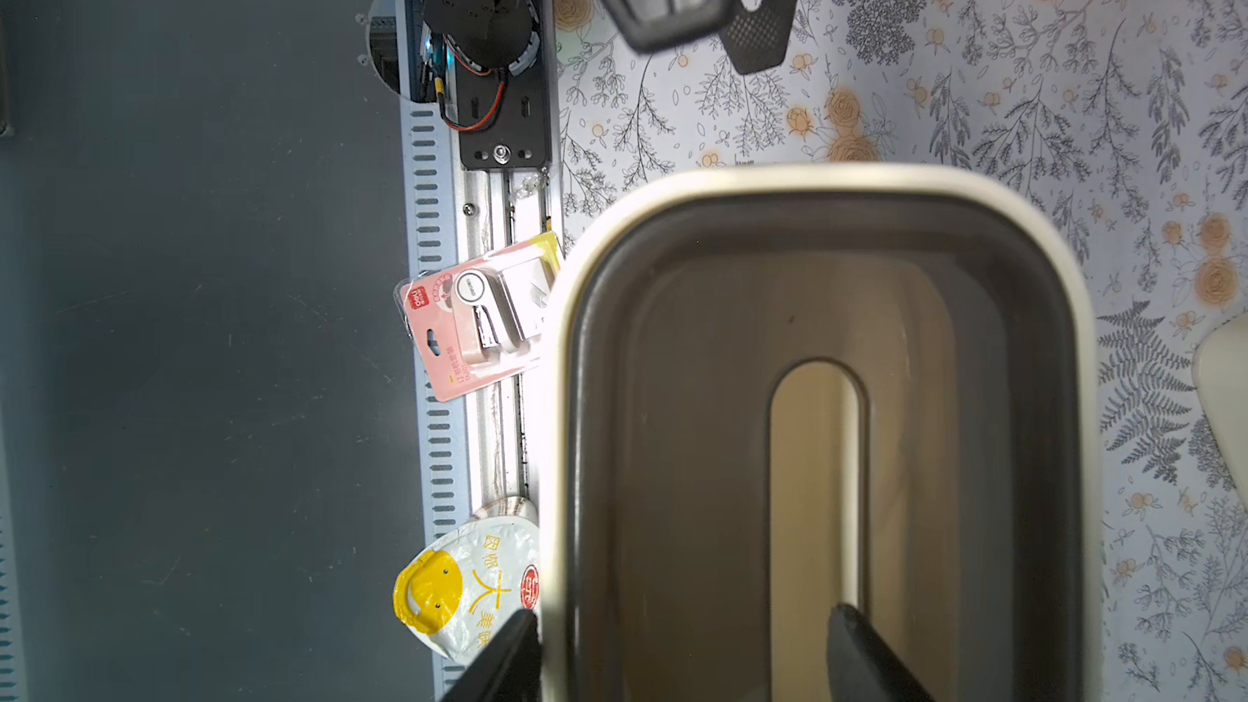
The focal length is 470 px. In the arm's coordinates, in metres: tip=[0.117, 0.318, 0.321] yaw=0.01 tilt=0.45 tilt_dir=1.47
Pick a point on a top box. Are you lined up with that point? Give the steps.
Top box: pixel (802, 186)
Going straight down, the gripper lands at: (662, 422)
Gap right in the image ≈ 0.024 m
Gap up in the image ≈ 0.085 m
Image right, in the arm's axes = (cos(yaw), sin(yaw)) = (cos(0.01), sin(0.01)) = (1.000, 0.010)
Image up, in the arm's axes = (-sin(yaw), cos(yaw)) = (-0.010, 1.000)
Move = gap right × image right + gap up × image up = 0.024 × (1.000, 0.010) + 0.085 × (-0.010, 1.000) = (0.023, 0.085) m
Target = tip + move = (0.117, 0.318) + (0.023, 0.085) = (0.140, 0.403) m
Length of the move = √(0.023² + 0.085²) = 0.088 m
Lined up (within 0.02 m)? 0.088 ≥ 0.02, so no
